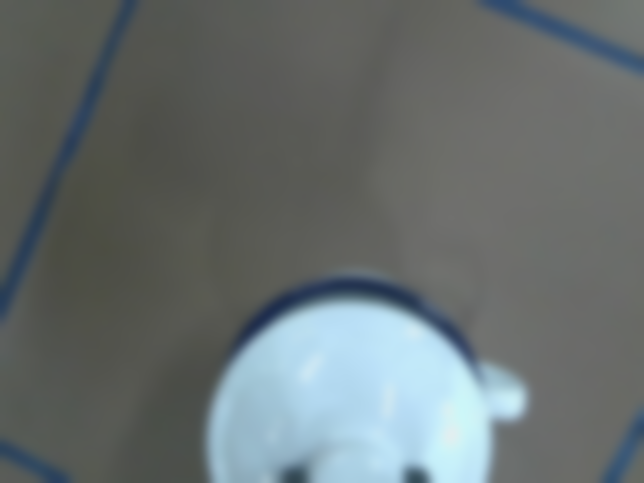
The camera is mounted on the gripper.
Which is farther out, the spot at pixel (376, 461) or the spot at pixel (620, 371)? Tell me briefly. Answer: The farther one is the spot at pixel (620, 371).
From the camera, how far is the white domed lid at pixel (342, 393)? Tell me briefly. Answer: 14.4 cm from the camera.
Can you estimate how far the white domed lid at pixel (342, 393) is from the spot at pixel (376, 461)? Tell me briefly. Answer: 2.1 cm
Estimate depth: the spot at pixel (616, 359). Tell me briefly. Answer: About 27.5 cm from the camera.
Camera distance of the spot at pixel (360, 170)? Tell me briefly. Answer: It's 28.5 cm away.
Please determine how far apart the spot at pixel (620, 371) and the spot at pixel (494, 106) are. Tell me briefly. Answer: About 17.4 cm.
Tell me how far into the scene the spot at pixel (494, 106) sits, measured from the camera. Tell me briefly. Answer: Roughly 27.6 cm.
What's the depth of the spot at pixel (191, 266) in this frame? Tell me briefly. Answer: Around 29.7 cm.
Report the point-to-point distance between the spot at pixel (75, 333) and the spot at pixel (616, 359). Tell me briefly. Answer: About 33.6 cm apart.
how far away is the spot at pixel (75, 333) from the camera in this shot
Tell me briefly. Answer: It's roughly 30.6 cm from the lens.
